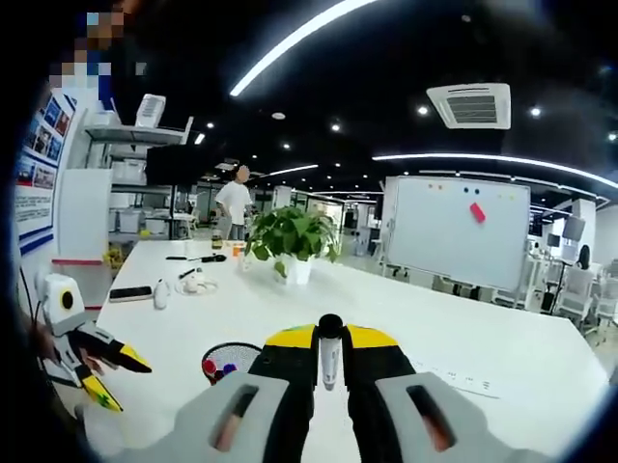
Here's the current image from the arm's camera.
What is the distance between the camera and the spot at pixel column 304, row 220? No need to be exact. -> About 68 centimeters
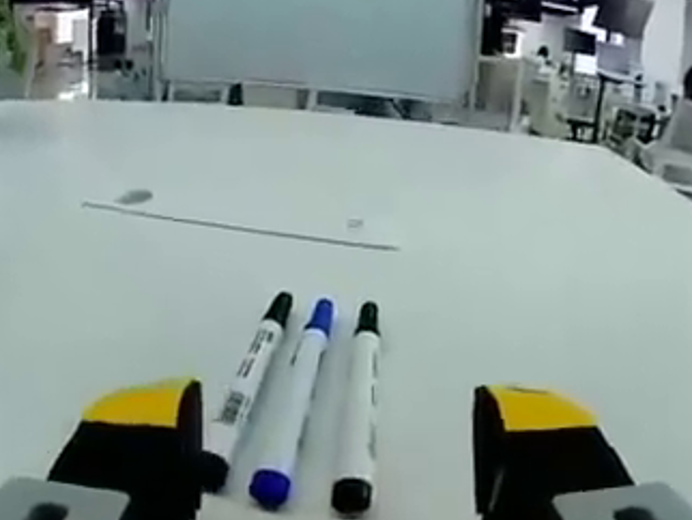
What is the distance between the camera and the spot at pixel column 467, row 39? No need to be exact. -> About 106 centimeters
